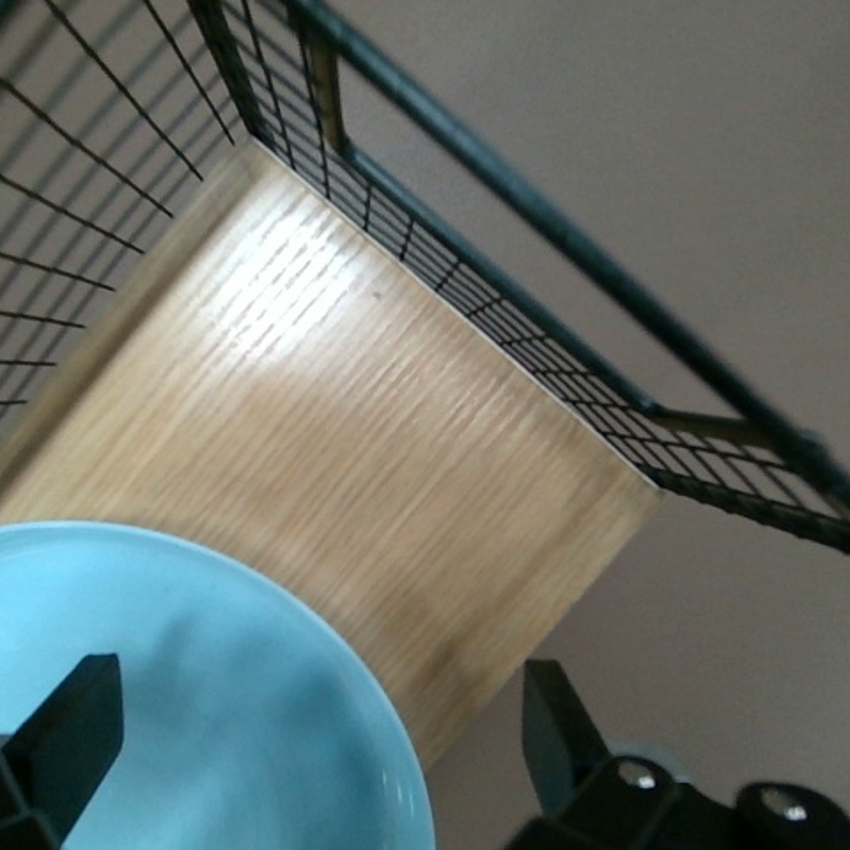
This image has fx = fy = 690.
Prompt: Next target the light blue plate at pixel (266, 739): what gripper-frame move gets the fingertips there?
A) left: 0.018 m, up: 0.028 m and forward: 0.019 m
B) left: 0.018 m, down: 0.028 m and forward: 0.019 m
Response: B) left: 0.018 m, down: 0.028 m and forward: 0.019 m

